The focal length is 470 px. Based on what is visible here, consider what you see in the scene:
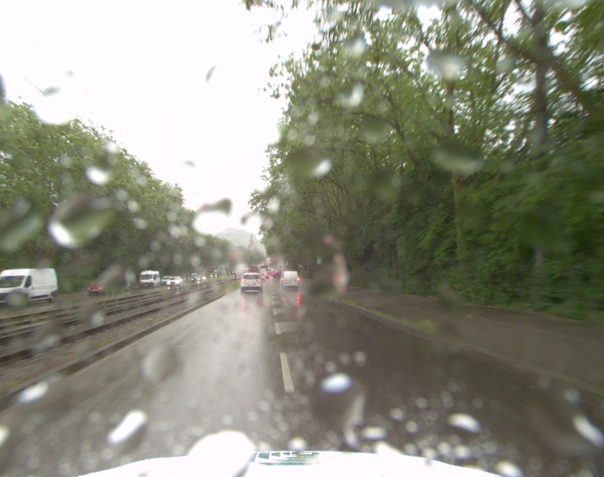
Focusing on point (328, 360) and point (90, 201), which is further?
point (90, 201)

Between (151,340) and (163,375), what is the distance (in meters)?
4.12

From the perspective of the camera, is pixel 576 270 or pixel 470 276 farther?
pixel 470 276

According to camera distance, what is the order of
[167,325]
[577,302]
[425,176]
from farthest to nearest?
[425,176], [167,325], [577,302]

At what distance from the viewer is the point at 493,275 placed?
17.5m

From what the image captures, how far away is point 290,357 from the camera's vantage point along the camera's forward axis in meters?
8.53

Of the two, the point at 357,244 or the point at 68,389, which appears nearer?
the point at 68,389

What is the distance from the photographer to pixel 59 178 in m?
48.1

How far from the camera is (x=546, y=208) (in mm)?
13922

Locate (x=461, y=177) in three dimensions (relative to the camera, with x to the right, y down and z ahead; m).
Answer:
(7.14, -2.66, 22.13)

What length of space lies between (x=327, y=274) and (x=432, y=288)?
41359 mm

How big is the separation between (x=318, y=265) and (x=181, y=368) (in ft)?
220

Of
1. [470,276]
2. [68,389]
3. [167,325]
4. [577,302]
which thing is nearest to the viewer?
[68,389]

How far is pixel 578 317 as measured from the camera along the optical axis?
12244 mm

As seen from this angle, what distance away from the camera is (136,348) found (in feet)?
31.2

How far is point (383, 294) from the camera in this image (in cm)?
2849

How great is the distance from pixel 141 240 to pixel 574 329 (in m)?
72.0

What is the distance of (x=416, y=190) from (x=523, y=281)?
917cm

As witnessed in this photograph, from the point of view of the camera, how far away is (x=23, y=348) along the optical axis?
9704mm

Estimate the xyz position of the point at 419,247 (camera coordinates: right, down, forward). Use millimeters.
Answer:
(5938, 513, 24491)

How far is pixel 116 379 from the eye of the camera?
22.3ft

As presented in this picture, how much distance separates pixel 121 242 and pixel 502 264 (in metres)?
69.4

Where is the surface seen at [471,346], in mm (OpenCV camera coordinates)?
(3187, 2040, 9016)
